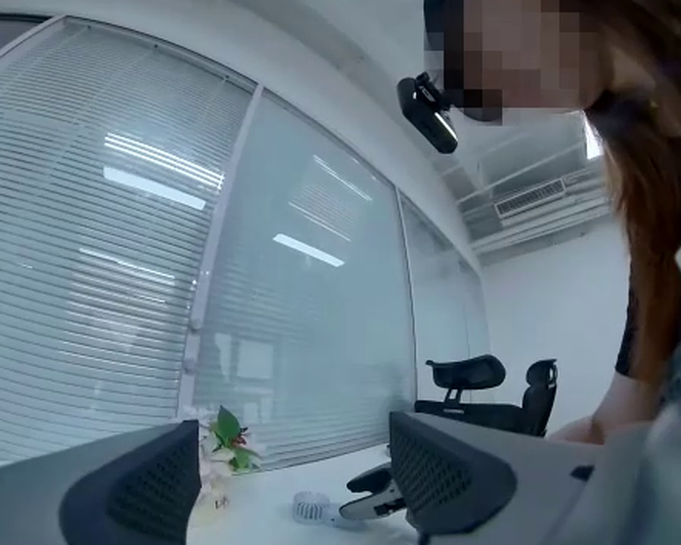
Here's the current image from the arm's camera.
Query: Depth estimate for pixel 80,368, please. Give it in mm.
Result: About 266 mm
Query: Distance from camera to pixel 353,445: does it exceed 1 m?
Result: No
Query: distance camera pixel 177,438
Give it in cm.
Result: About 5.6 cm
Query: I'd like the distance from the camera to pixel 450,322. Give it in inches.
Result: About 68.0 in
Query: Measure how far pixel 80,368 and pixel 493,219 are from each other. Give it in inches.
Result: About 157.9 in
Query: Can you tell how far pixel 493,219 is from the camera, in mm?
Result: About 3095 mm
